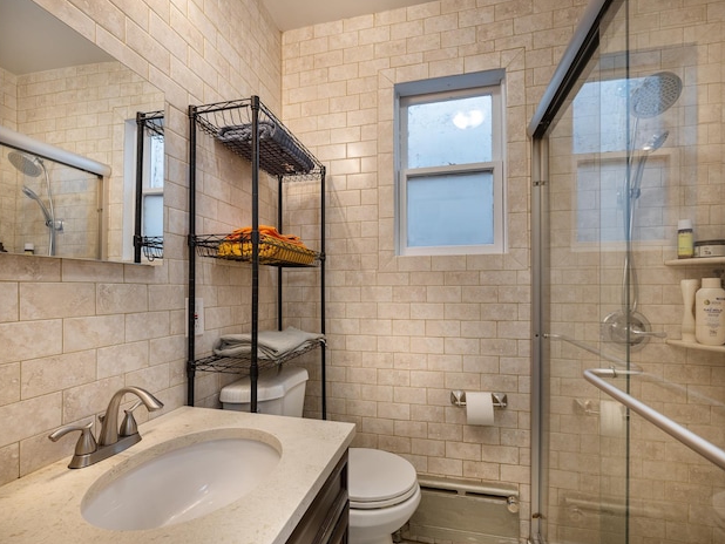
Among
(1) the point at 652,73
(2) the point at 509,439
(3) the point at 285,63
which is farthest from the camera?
(3) the point at 285,63

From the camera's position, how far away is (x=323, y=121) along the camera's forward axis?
6.25ft

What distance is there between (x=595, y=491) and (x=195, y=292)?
1.55 meters

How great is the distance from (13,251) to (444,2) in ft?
6.82

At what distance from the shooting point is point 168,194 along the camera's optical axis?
1.10 meters

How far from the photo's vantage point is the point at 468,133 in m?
1.85

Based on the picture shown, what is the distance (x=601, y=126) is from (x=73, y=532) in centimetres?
163

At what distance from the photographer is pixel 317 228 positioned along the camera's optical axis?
6.26ft

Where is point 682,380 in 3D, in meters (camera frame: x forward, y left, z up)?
(0.72, -0.70, -0.24)

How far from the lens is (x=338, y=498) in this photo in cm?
88

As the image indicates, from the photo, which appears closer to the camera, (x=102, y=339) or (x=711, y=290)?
(x=711, y=290)

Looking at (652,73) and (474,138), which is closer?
(652,73)

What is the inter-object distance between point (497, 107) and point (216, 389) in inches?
77.8

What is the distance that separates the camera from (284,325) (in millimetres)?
1922

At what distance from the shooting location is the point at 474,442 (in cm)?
165

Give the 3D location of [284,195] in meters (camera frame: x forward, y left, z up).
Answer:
(1.97, 0.47, 0.46)

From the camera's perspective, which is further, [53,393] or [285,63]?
[285,63]

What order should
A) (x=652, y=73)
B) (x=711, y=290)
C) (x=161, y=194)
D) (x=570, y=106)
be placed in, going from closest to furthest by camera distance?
(x=711, y=290)
(x=652, y=73)
(x=161, y=194)
(x=570, y=106)

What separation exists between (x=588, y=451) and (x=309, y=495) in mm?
1053

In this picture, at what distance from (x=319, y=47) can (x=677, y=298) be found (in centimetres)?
203

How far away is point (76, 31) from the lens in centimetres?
83

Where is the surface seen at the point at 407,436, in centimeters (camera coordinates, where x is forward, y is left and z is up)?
(173, -24, -87)

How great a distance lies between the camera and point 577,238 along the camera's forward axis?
1250 mm
